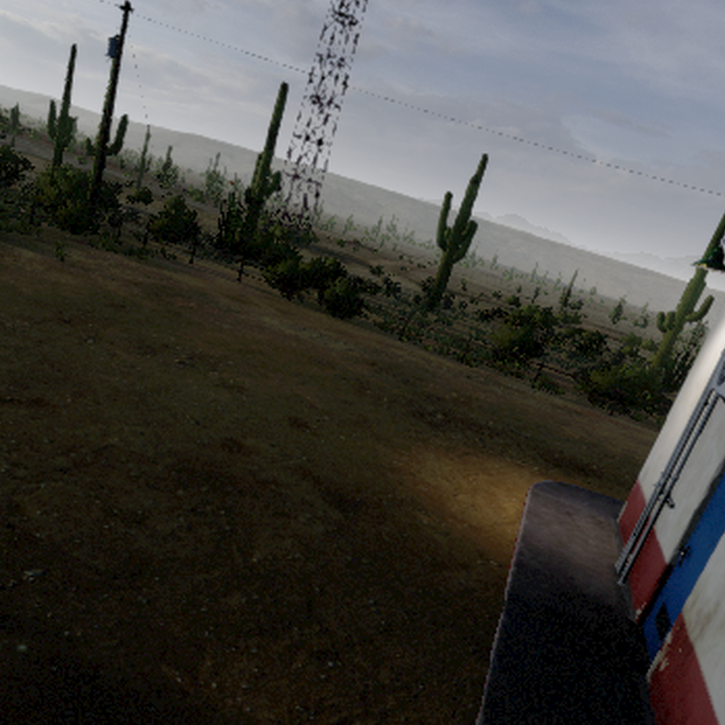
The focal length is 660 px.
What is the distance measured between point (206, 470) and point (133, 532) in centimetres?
208

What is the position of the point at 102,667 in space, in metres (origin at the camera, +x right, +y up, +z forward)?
(-1.79, -2.11, 4.20)

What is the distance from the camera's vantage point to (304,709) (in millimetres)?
4495

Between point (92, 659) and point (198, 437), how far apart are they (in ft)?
16.2

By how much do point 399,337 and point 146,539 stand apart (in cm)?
2000

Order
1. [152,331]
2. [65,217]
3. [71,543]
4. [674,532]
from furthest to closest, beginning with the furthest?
[65,217], [152,331], [674,532], [71,543]

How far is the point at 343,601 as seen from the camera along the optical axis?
20.0 feet

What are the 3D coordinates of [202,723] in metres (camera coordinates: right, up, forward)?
(-1.04, -2.36, 4.01)

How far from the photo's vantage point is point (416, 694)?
203 inches

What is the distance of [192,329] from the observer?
15.6 meters

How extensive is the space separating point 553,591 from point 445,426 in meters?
6.15

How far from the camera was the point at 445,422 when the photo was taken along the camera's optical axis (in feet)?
46.5

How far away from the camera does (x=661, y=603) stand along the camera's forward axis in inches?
291

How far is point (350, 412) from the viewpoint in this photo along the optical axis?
40.9 ft

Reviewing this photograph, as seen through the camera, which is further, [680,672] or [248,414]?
[248,414]

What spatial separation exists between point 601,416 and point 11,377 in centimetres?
1812

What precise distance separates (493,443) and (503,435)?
2.96ft

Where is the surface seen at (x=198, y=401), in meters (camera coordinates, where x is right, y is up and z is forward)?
(-2.65, -0.65, 10.35)

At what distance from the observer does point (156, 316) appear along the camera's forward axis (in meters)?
15.8

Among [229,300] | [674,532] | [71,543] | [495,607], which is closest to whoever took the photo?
[71,543]

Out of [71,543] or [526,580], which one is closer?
[71,543]

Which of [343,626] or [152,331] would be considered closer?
[343,626]

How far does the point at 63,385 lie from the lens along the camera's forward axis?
927 centimetres
